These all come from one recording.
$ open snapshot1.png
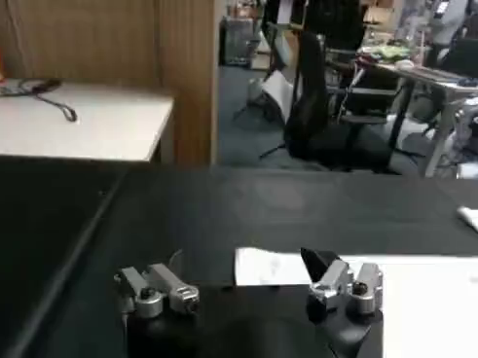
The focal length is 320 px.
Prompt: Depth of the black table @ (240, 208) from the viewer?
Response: Its depth is about 0.489m.

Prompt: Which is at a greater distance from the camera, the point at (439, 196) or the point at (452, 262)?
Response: The point at (439, 196).

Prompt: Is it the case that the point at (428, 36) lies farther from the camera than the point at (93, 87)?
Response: yep

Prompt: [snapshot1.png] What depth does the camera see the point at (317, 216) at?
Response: I'd estimate 0.485m.

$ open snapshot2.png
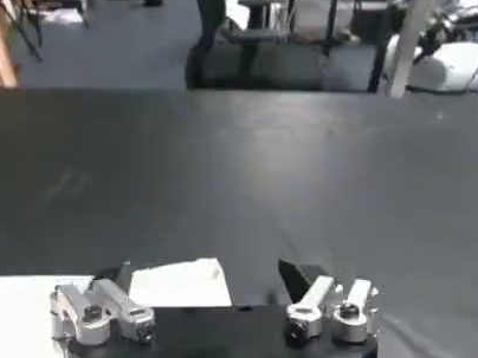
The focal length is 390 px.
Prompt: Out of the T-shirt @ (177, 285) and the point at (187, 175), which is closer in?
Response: The T-shirt @ (177, 285) is closer.

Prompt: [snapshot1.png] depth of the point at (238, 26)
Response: The point at (238, 26) sits about 5.830m away.

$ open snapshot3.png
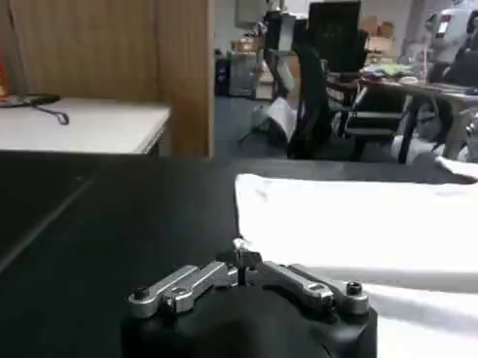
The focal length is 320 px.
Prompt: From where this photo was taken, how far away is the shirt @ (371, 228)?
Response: Roughly 0.363m.

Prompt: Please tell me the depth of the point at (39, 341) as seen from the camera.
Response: That's 0.211m.

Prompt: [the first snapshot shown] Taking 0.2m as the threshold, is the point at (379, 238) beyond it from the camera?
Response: yep

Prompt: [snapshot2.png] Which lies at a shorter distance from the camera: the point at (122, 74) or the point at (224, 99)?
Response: That's the point at (224, 99).

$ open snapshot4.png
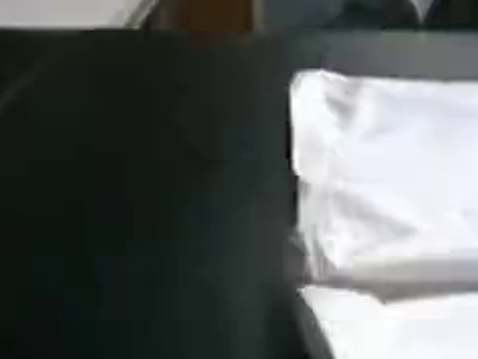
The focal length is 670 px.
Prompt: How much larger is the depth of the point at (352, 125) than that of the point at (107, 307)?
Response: Approximately 0.144m.

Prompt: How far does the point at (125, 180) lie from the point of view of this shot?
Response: Its depth is about 0.386m.

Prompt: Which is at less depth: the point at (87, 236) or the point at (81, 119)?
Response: The nearer one is the point at (87, 236).

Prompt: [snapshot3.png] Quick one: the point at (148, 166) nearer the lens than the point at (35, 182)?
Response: nope

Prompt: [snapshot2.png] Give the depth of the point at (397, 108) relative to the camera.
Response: Estimated at 0.461m.

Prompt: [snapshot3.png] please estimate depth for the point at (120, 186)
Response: I'd estimate 0.441m.

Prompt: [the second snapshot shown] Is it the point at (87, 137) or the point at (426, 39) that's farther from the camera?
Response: The point at (426, 39) is the more distant one.

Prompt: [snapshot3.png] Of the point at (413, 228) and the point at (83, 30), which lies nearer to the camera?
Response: The point at (413, 228) sits closer.

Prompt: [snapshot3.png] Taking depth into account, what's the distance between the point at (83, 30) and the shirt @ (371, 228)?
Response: Around 1.251m.

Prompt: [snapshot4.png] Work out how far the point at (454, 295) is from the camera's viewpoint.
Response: The point at (454, 295) sits about 0.287m away.

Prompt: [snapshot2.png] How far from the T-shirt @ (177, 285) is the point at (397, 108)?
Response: I'd say 0.346m.

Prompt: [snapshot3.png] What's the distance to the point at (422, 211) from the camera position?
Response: Roughly 0.404m from the viewpoint.

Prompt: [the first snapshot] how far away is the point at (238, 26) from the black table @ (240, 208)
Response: About 6.038m.

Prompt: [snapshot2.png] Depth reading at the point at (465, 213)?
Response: Approximately 0.307m.

